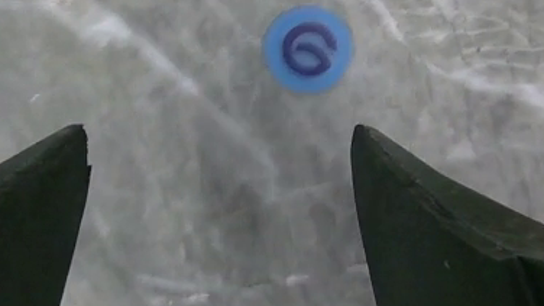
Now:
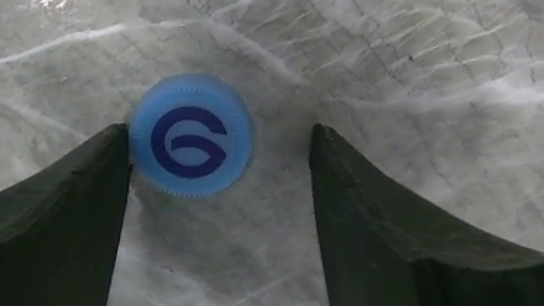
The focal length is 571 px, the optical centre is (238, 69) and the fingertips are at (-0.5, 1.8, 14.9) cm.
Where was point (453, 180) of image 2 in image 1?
[478, 146]
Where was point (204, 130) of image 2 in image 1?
[322, 43]
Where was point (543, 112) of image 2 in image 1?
out of view
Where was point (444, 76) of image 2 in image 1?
[496, 69]
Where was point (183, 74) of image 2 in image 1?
[324, 7]
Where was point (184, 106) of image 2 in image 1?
[316, 22]
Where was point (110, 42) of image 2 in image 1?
out of view
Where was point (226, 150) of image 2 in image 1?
[332, 62]
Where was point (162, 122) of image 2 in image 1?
[297, 28]
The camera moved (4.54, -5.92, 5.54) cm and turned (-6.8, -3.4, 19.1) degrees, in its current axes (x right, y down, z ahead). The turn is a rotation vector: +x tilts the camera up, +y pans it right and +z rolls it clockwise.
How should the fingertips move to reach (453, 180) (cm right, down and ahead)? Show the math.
In image 1: (478, 146)
Lens distortion: small
With the camera's turn undone = (478, 146) rotated by (6.8, 3.4, -19.1) degrees = (519, -10)
Shift in y = -10 − 180 = -190 px
Pixels from centre = -10 − 69 = -79 px
Depth = (focal length × move down − pixels from centre × move ahead) / shift = (571 × (-5.92) − (-79) × 5.54) / (-190) = (-3380.32 − (-437.66)) / (-190) = -2942.66 / (-190) = 15.5 cm
Right of the camera = (x − centre x) × depth / focal length = (453 − 238) × 15.5 / 571 = 5.8 cm
Down from the camera = (y − centre y) × depth / focal length = (180 − 69) × 15.5 / 571 = 3.0 cm
Offset = (right, down, depth) − fingertips = (5.8, 3.0, 15.5) − (-0.5, 1.8, 14.9) = (6.3, 1.2, 0.6) cm
Would the fingertips close on that exact spot? no
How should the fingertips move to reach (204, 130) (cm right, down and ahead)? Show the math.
In image 1: (322, 43)
Lens distortion: small
With the camera's turn undone = (322, 43) rotated by (6.8, 3.4, -19.1) degrees = (333, -58)
Shift in y = -58 − 130 = -188 px
Pixels from centre = -58 − 69 = -127 px
Depth = (focal length × move down − pixels from centre × move ahead) / shift = (571 × (-5.92) − (-127) × 5.54) / (-188) = (-3380.32 − (-703.58)) / (-188) = -2676.74 / (-188) = 14.2 cm
Right of the camera = (x − centre x) × depth / focal length = (204 − 238) × 14.2 / 571 = -0.8 cm
Down from the camera = (y − centre y) × depth / focal length = (130 − 69) × 14.2 / 571 = 1.5 cm
Offset = (right, down, depth) − fingertips = (-0.8, 1.5, 14.2) − (-0.5, 1.8, 14.9) = (-0.3, -0.3, -0.7) cm
Would the fingertips close on that exact spot? yes
